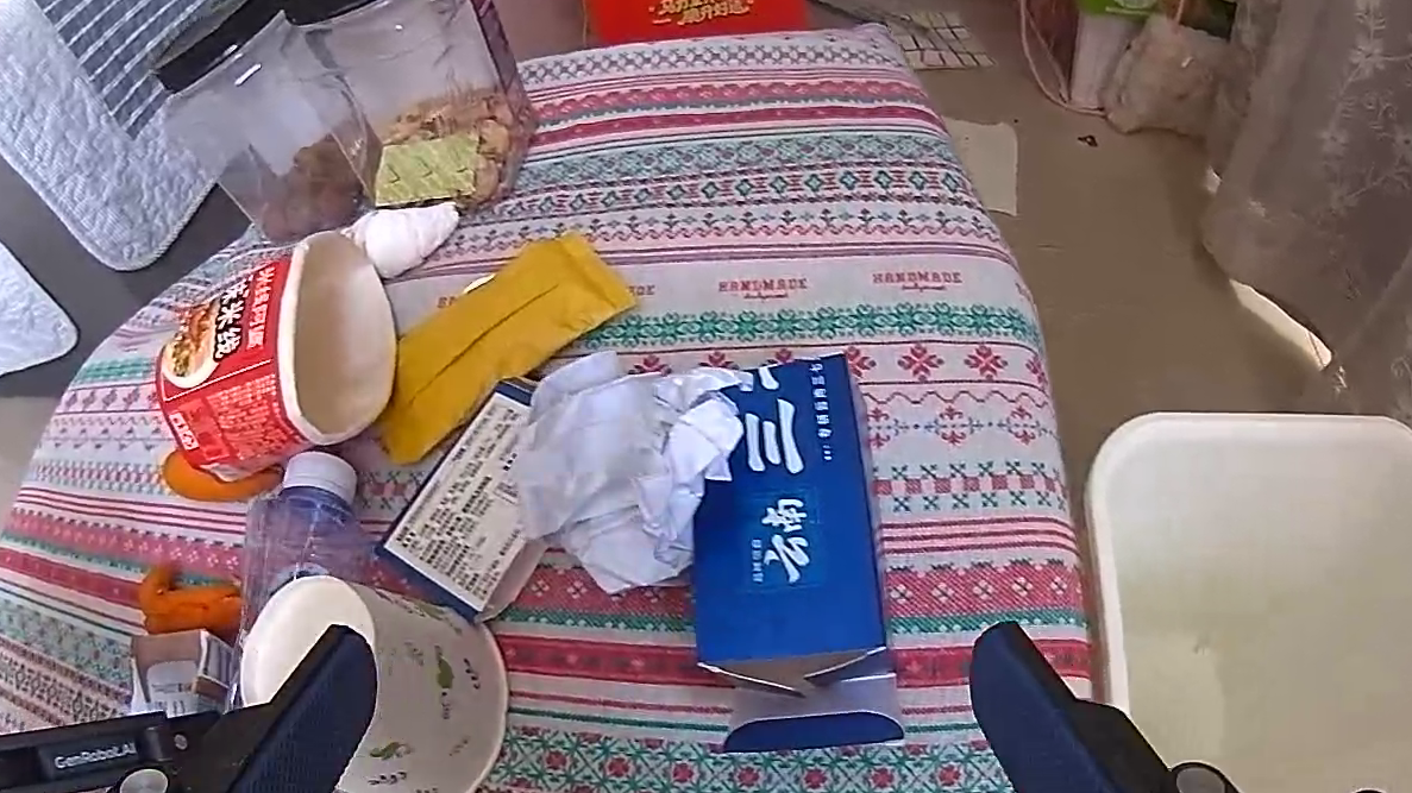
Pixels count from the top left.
<question>Does a leftward nudge carry the white bin near [1222, 611] away from the centre or toward the centre of the image?</question>
<answer>toward the centre</answer>
<question>With the gripper at the image centre, which of its sides is more likely to bump the white bin near [1222, 611], left or right?</question>
<answer>right</answer>
